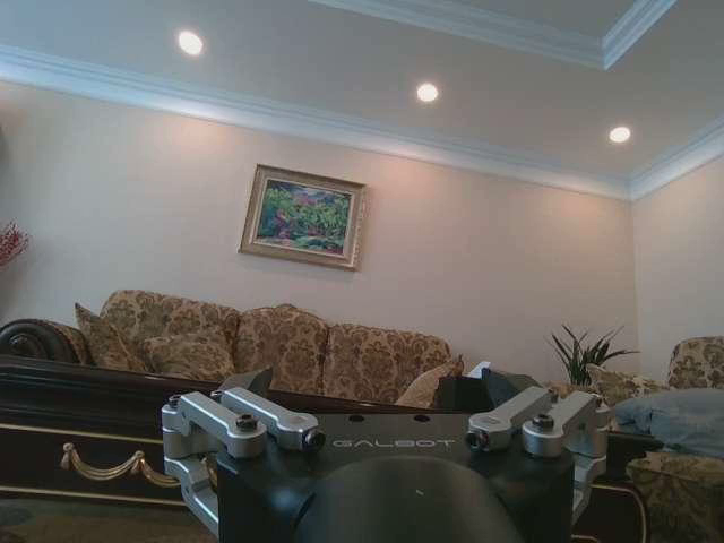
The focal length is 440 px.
### Pixel (428, 300) or the table seen at (69, 407): which one is nearer the camera?
the table seen at (69, 407)

### What depth does the camera see pixel (69, 429) at? Roughly is fine.
approximately 0.7 m

### Is pixel (158, 119) farther from the camera than pixel (456, 362), or is it the other way around?
pixel (158, 119)

### what depth is pixel (699, 140) at
Roughly is fine.
approximately 3.1 m

### Taking depth into account, what's the distance between pixel (456, 362) and pixel (129, 476)? Roughly is fine.
approximately 1.8 m

### Distance from pixel (699, 140) to the table seen at (69, 407)? Roughly is fine.
approximately 4.0 m

### Say which is nearer to the lens: pixel (244, 167) or pixel (129, 476).
pixel (129, 476)

